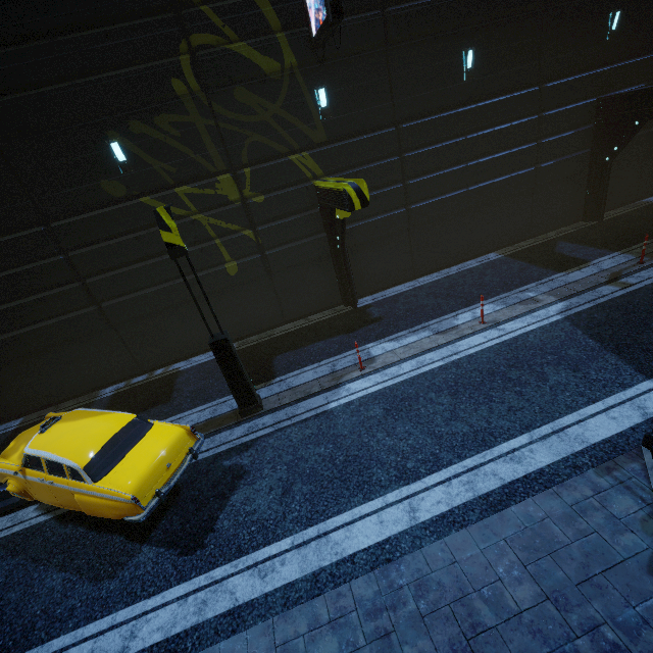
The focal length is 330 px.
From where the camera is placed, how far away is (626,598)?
4227 millimetres

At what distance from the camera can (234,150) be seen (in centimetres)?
1074

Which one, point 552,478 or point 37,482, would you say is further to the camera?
point 37,482

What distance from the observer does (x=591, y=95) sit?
42.9ft

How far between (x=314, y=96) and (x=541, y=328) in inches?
398

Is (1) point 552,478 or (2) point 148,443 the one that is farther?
(2) point 148,443

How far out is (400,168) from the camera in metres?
12.2

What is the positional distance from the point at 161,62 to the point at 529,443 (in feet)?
43.8

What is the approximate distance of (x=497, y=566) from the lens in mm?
4844

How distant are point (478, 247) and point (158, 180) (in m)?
13.0

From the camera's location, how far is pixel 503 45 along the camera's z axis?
1159cm

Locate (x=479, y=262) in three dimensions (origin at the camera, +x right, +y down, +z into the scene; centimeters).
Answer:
(665, -278, 1423)

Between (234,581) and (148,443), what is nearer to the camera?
(234,581)

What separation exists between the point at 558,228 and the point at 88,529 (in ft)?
66.7

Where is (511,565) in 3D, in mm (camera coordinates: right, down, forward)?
(2730, 3527, 4812)

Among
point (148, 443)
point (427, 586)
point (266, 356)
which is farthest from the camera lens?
point (266, 356)

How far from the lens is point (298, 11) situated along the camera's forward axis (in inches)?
377

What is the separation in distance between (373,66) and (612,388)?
11.6 meters

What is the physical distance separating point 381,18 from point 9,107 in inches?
432

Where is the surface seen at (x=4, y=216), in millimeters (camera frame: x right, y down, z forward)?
(-9744, -3320, 9883)

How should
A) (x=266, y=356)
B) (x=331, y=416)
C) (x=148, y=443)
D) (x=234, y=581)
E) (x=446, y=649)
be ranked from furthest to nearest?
(x=266, y=356), (x=331, y=416), (x=148, y=443), (x=234, y=581), (x=446, y=649)

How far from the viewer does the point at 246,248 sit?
11.9m

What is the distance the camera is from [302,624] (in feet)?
15.8
